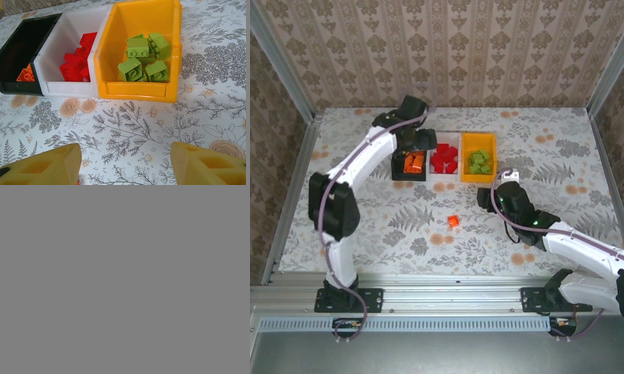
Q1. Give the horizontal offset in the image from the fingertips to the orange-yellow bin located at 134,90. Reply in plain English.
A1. About 0.6 in to the right, I think.

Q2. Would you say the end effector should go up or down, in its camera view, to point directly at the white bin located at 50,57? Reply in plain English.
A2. Move the hand up.

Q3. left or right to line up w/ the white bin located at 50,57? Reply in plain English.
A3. Left for the white bin located at 50,57.

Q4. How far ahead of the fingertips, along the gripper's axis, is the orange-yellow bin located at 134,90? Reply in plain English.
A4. It's 5.2 in.

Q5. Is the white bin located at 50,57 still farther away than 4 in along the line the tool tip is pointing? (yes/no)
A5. Yes

